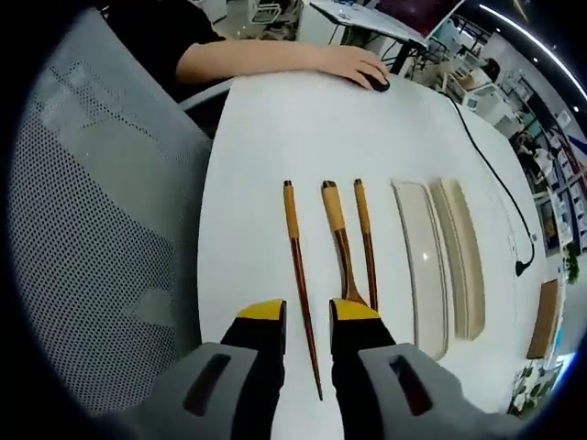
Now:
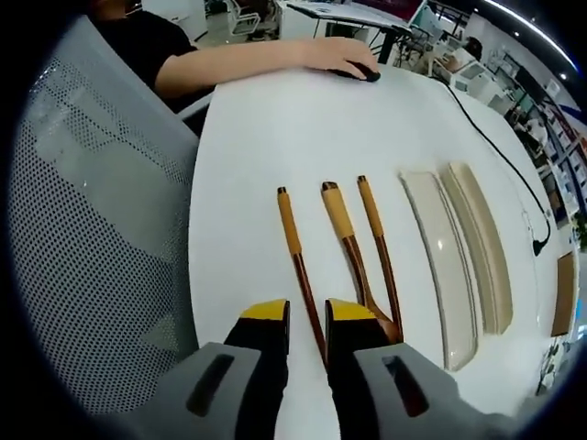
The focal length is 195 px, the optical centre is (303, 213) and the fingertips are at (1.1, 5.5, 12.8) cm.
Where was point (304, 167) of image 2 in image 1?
[308, 165]
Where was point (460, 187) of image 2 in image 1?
[448, 202]
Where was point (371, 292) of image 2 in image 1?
[353, 280]
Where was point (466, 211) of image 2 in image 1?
[450, 224]
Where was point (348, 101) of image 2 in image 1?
[356, 108]
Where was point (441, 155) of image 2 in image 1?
[435, 171]
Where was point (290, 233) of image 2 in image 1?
[291, 221]
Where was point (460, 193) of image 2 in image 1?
[447, 208]
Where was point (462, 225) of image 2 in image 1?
[445, 236]
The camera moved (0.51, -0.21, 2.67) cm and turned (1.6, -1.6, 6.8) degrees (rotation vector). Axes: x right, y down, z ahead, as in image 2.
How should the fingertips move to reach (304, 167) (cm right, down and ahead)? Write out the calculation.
In image 1: (308, 165)
Lens distortion: small
With the camera's turn undone = (308, 165) rotated by (-1.6, 1.6, -6.8) degrees = (308, 170)
Shift in x = 308 - 304 = 4 px, too small to triangulate
Depth ≈ 19.0 cm
Right of the camera ≈ 0.1 cm
Down from the camera ≈ -4.7 cm
Offset = (right, down, depth) - fingertips = (0.1, -4.7, 19.0) - (1.1, 5.5, 12.8) = (-1.0, -10.2, 6.2) cm
Between the fingers? no
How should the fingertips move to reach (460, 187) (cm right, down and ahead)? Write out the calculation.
In image 1: (448, 202)
Lens distortion: too large to triangulate
Depth ≈ 18.6 cm
Right of the camera ≈ 20.1 cm
Down from the camera ≈ -3.4 cm
Offset = (right, down, depth) - fingertips = (20.1, -3.4, 18.6) - (1.1, 5.5, 12.8) = (19.0, -8.9, 5.8) cm
Between the fingers? no
